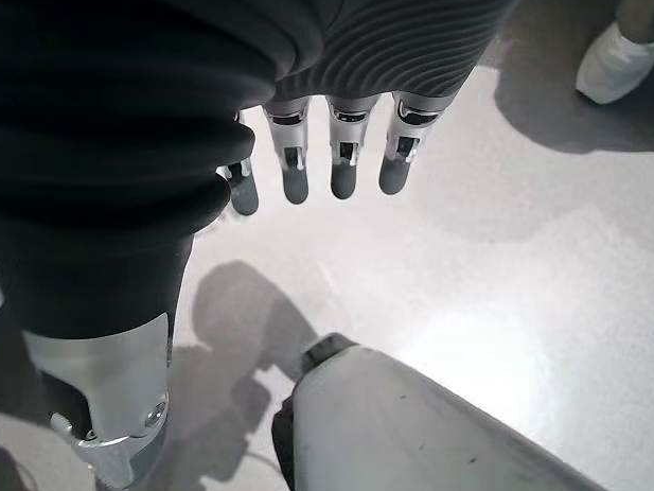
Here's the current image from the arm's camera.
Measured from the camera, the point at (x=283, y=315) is 445 millimeters away.
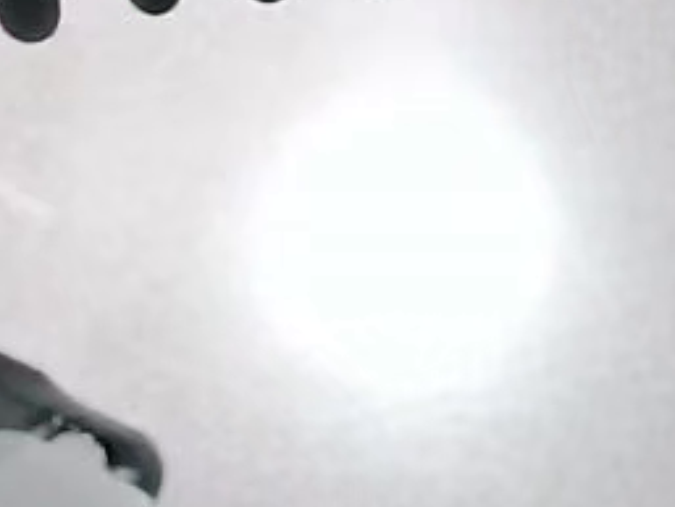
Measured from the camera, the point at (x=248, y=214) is 482 millimeters away.
